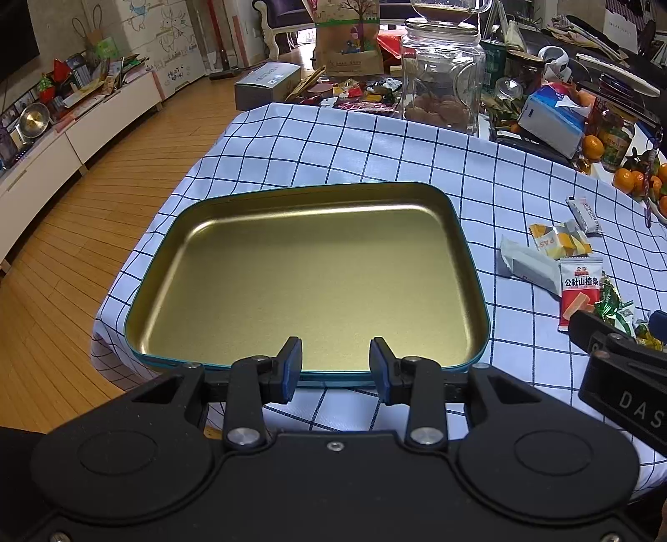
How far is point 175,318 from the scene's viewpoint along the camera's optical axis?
10.72 inches

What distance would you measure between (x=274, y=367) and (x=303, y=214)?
26.4 cm

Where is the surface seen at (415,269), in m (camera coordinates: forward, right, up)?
(0.289, 0.075, 0.002)

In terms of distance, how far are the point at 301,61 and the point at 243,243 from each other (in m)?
2.19

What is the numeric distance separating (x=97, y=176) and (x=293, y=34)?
1994 millimetres

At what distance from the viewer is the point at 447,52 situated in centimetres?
32.5

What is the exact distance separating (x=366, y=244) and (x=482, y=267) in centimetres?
12.0

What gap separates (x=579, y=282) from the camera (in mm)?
232

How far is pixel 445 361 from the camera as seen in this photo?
230mm

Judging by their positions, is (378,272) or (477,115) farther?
(477,115)

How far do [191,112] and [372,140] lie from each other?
1609 mm

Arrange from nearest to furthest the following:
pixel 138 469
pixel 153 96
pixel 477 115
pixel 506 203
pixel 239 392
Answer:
pixel 138 469 < pixel 239 392 < pixel 506 203 < pixel 477 115 < pixel 153 96

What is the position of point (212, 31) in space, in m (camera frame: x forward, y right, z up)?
(1.660, -0.924, 1.793)

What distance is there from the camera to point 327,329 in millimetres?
258

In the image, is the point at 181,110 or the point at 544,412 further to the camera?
the point at 181,110

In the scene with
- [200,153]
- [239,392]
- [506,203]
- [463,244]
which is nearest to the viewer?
[239,392]

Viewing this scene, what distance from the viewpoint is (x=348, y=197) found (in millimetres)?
340

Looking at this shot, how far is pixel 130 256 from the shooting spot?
34.0 cm

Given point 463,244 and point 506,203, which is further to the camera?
point 506,203

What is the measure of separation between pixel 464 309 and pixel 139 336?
0.980 ft

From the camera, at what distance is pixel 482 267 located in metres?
0.28

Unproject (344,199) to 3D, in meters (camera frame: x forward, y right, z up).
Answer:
(0.342, 0.009, 0.081)

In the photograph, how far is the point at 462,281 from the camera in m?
0.27
